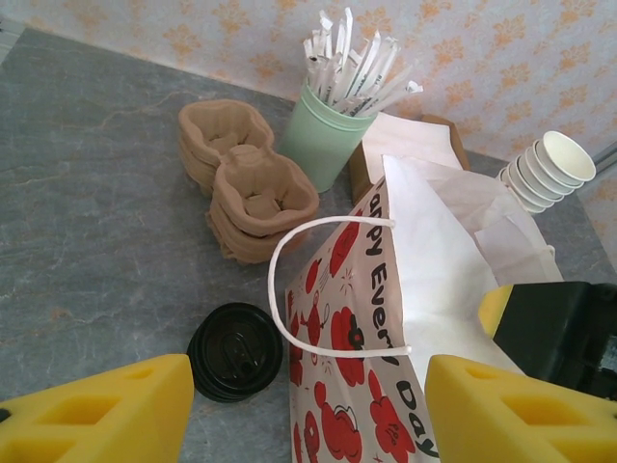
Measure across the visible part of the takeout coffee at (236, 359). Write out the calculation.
True size ≈ 9.2 cm
Edges: (224, 304), (246, 398)
Apparent size = √((246 - 224)² + (398 - 304)²) = 97 px
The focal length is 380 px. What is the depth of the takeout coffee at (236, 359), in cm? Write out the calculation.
Distance = focal length · true size / apparent size = 380 · 9.2 / 97 = 36.0 cm
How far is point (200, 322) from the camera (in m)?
0.430
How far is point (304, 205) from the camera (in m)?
0.432
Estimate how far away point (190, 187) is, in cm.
51.9
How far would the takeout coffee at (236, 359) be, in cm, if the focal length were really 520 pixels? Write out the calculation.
Distance = focal length · true size / apparent size = 520 · 9.2 / 97 = 49.3 cm
